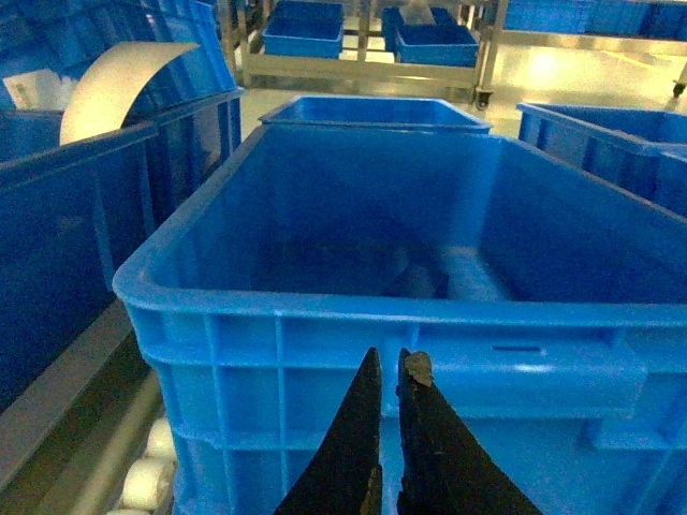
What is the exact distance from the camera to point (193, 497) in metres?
0.22

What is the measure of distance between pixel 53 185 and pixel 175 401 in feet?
0.86

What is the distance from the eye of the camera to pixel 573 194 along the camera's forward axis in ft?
1.24

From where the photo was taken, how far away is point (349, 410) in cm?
7.8

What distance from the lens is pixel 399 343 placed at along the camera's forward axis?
16.7cm

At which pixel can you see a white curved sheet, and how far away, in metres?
[114,87], 0.475 metres

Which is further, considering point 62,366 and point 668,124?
point 668,124

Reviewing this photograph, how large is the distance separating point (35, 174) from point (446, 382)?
13.19 inches

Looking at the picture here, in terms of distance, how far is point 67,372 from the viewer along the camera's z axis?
32.8 cm

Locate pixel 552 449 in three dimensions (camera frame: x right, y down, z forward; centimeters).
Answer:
(9.4, 8.7, 20.4)

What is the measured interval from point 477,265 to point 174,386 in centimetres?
45.6

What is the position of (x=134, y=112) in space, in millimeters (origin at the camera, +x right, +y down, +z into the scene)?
(-269, -190, 529)

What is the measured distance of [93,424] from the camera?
1.059 feet

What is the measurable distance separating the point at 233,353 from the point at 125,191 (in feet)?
1.25

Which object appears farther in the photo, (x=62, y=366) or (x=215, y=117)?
(x=215, y=117)

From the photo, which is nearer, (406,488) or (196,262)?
(406,488)

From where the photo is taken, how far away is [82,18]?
0.52 metres

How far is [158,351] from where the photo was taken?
16.8 centimetres
